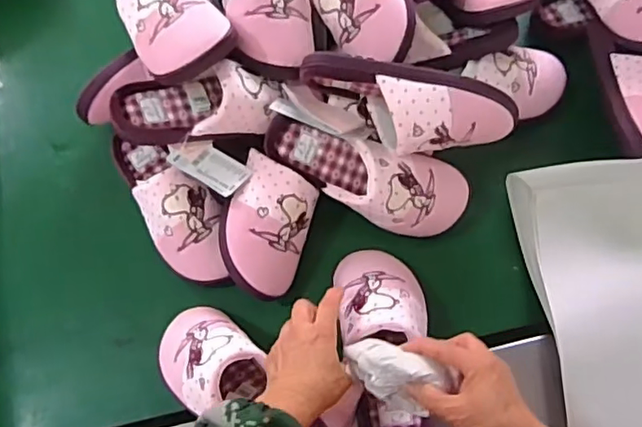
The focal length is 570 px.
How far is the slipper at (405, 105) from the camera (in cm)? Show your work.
Edges: (301, 80), (518, 115)
Actual size across the line of sight ≈ 23.6 cm
Size in pixels = √((518 - 301)² + (115 - 80)²) = 220 px
Depth = focal length · actual size / size in pixels = 570 · 23.6 / 220 = 61.1 cm
